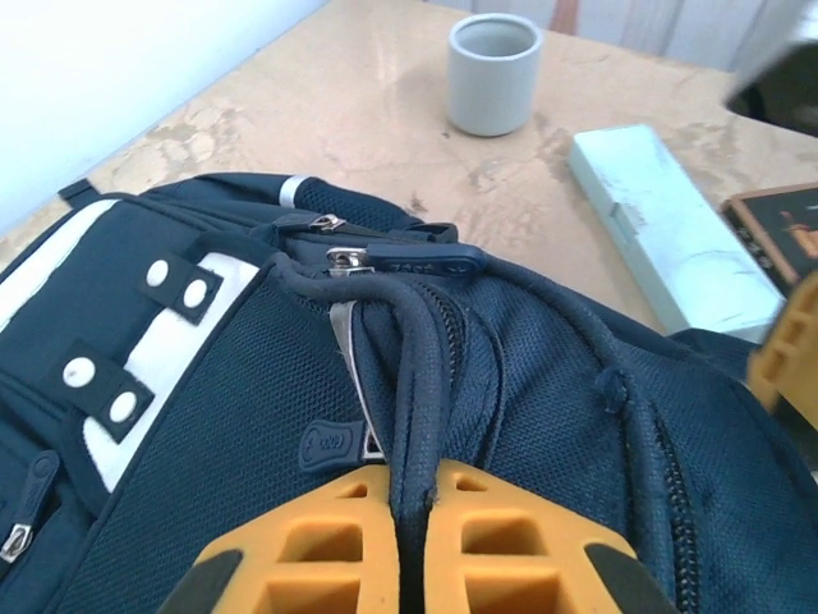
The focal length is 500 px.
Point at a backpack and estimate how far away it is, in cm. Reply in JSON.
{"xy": [529, 390], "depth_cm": 11.6}
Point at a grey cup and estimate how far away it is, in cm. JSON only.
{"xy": [483, 37], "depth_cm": 42.5}
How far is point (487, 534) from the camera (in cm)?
7.2
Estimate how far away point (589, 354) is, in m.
0.12
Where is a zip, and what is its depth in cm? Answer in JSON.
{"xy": [44, 467], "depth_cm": 18.1}
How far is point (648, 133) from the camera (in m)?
0.39
